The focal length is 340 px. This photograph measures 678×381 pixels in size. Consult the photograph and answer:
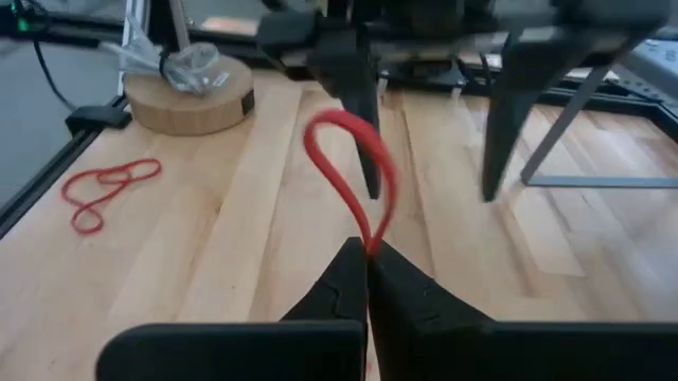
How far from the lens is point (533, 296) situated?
27.1 cm

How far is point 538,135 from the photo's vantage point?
1.465 ft

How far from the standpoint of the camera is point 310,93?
1.518 feet

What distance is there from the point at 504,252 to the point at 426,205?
3.12 inches

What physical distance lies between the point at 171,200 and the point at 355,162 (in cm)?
18.2

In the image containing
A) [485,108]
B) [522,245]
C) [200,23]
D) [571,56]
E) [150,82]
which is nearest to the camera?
[571,56]

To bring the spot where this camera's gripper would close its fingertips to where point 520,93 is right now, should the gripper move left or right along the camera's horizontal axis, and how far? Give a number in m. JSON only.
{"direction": "right", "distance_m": 0.075}

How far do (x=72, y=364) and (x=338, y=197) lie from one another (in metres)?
0.22

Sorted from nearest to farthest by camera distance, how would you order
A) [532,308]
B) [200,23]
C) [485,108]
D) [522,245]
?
[532,308]
[522,245]
[485,108]
[200,23]

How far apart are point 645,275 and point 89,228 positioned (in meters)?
0.47

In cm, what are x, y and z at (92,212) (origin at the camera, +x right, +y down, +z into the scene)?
(-20.3, 1.5, 28.4)

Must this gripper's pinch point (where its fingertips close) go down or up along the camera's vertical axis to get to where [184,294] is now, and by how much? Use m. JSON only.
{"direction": "down", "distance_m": 0.052}

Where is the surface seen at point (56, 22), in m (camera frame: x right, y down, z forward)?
(-0.417, -0.256, 0.510)

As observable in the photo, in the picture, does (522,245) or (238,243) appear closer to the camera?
(238,243)

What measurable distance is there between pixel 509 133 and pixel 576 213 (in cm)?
25.2

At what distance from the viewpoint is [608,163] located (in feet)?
1.38

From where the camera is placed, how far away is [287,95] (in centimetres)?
45.1

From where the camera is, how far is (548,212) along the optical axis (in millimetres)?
345

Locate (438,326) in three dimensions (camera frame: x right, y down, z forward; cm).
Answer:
(1.7, 2.2, 5.7)

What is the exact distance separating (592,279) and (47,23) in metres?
0.75

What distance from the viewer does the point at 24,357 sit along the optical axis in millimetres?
204

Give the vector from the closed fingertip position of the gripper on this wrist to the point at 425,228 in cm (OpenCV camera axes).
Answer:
(7.0, 1.2, 20.2)

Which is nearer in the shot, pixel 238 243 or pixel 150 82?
pixel 238 243

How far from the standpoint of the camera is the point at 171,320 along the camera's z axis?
228mm

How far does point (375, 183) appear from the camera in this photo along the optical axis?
18.5cm

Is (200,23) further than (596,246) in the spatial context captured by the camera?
Yes

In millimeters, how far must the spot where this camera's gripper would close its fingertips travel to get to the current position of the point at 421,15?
123
